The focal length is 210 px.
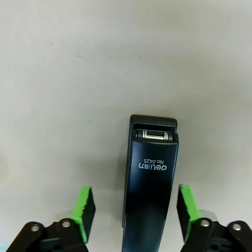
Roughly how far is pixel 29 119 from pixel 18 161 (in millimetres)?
49

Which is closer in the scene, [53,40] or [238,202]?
[53,40]

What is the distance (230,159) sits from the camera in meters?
0.158

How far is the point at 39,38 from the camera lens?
0.413ft

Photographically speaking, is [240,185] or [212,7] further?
[240,185]

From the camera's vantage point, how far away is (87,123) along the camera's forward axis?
0.152 m

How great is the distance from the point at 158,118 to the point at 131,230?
80 millimetres

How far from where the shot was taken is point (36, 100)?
0.147 m

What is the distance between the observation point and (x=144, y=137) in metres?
0.121

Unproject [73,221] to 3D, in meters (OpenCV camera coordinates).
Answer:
(-0.029, 0.052, 0.106)

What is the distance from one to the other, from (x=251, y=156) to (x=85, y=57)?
0.499ft

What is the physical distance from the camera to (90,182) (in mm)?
178

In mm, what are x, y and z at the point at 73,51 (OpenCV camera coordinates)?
(-34, -49, 129)

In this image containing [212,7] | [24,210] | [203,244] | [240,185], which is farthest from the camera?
[24,210]

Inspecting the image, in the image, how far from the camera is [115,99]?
0.142 m

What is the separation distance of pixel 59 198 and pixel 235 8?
0.216 metres

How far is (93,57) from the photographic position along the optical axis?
5.14 inches

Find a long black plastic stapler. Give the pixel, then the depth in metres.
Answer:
(150, 162), 0.118 metres
